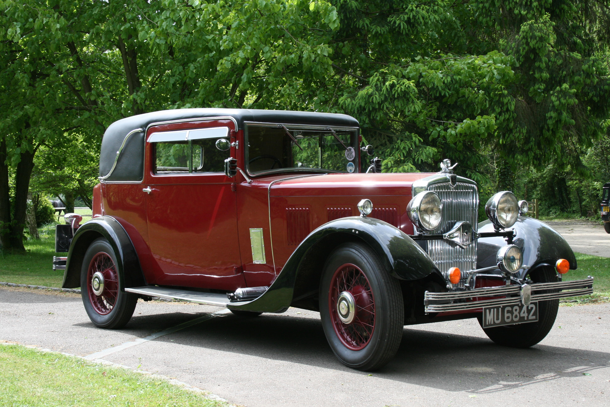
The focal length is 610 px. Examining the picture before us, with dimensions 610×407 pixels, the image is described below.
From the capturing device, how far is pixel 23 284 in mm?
10688

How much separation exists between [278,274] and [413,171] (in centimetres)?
476

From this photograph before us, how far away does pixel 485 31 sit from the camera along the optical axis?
13.9 metres

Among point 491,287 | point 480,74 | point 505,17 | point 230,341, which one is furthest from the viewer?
point 505,17

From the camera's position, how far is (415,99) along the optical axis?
10.3m

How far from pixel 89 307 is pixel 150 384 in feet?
9.99

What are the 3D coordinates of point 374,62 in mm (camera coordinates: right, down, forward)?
(1378, -2795, 12156)

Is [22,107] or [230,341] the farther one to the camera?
[22,107]

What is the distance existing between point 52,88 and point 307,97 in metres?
5.31

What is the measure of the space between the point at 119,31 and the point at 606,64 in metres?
13.5

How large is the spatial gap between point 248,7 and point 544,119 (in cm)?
672

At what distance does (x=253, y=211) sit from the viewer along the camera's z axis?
5820 millimetres

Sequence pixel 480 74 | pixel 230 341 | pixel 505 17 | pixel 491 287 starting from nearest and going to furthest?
pixel 491 287 < pixel 230 341 < pixel 480 74 < pixel 505 17

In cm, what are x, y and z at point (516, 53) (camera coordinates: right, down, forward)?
(428, -303, 1244)

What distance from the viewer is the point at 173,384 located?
14.0 ft

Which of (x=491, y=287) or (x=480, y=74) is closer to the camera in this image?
(x=491, y=287)

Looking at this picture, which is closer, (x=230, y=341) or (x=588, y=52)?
(x=230, y=341)

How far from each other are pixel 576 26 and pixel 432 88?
529 centimetres

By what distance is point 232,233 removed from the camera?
598cm

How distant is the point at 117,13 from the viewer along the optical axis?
37.3ft

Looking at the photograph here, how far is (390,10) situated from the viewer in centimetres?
1162

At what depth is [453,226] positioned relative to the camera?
5.03m

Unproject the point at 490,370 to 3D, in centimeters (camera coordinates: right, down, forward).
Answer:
(142, 128, 470)
